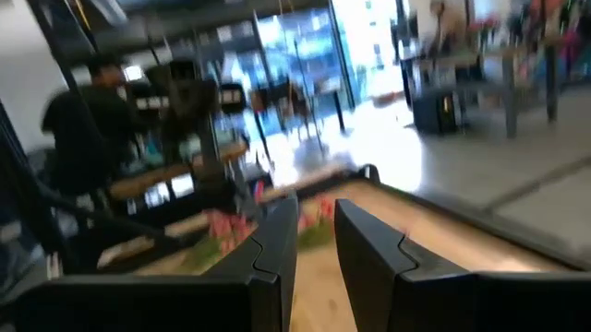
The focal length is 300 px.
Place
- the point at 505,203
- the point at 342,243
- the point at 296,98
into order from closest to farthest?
the point at 342,243 < the point at 505,203 < the point at 296,98

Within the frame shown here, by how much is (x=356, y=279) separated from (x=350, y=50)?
13.893ft

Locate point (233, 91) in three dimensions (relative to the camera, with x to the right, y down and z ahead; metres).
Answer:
(-0.104, -0.124, 0.516)

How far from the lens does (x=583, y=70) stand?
10.538 feet

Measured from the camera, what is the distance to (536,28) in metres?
2.898

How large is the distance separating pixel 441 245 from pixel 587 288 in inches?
19.93

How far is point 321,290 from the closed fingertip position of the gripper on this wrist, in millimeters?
378

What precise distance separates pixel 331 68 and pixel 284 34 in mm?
737

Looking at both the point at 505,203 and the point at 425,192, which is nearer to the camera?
the point at 425,192

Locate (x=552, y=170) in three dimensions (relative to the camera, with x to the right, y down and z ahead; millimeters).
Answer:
(1956, 49, 2241)

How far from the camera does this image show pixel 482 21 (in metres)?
3.165

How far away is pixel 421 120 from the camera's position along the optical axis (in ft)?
11.762

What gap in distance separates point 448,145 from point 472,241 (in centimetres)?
302.0

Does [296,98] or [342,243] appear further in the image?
[296,98]

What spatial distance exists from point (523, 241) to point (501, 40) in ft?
11.295

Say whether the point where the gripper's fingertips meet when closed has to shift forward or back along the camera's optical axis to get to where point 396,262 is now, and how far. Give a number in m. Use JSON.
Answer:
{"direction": "back", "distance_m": 0.046}

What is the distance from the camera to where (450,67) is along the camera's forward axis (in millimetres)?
3477

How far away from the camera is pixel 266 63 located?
3753 mm

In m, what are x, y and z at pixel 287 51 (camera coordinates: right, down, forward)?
(-0.077, -1.422, 3.785)

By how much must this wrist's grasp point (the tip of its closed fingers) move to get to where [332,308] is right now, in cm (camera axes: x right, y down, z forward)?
(4.3, 17.9, 29.8)

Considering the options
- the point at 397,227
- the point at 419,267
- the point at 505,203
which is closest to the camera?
the point at 419,267

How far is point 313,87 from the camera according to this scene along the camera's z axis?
3963 millimetres

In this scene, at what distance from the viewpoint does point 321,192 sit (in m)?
0.777

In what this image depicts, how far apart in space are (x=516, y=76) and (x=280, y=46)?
2.567 metres

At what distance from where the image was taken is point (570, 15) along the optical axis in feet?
9.637

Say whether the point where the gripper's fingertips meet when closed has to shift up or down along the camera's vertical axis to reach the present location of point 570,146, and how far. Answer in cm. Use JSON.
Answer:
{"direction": "up", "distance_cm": 16.9}

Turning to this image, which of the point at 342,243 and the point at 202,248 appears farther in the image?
the point at 202,248
